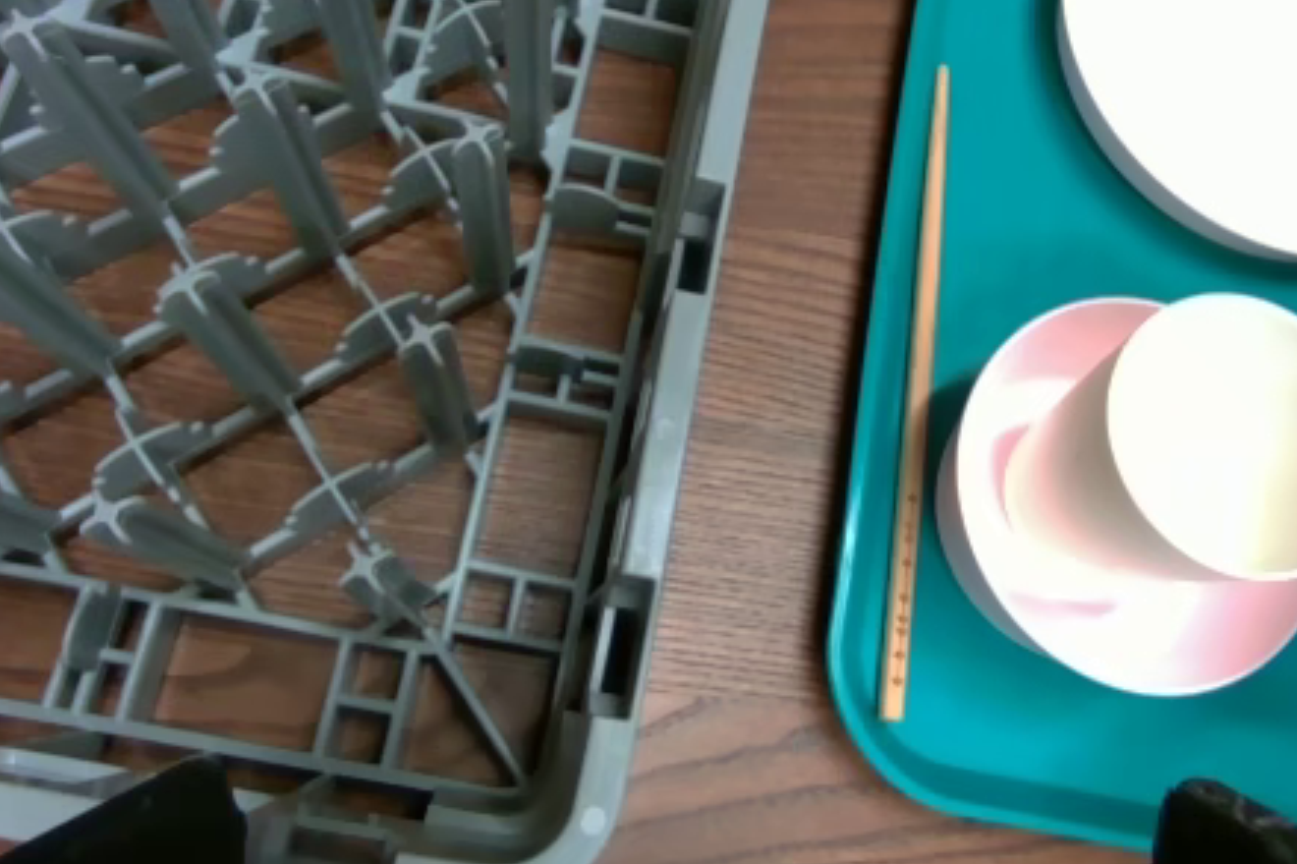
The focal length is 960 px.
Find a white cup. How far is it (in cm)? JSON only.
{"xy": [1192, 476], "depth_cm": 23.9}
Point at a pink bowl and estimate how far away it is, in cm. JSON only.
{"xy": [1174, 638], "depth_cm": 28.5}
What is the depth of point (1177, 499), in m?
0.236
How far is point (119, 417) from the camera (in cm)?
27.3
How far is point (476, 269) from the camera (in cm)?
28.8
